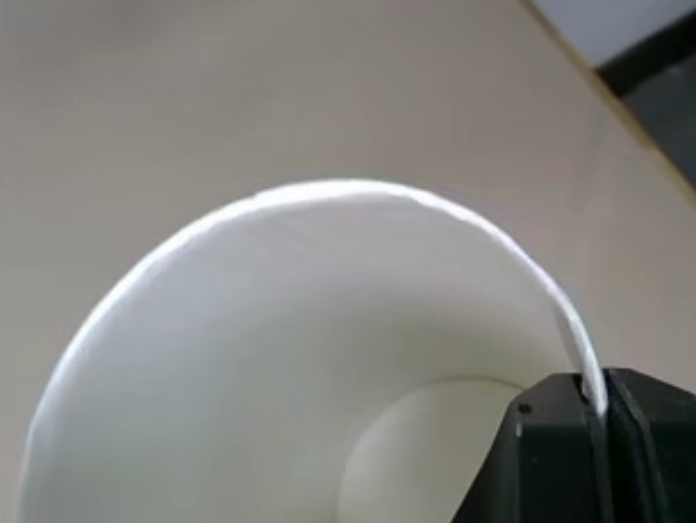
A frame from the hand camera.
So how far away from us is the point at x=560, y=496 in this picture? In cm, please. roughly 6.7 cm
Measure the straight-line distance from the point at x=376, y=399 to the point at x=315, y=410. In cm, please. roughly 1.1 cm
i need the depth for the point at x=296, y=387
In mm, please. roughly 140 mm
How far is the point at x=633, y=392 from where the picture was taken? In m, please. roughly 0.079 m
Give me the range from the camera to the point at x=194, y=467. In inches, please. roughly 5.1 in
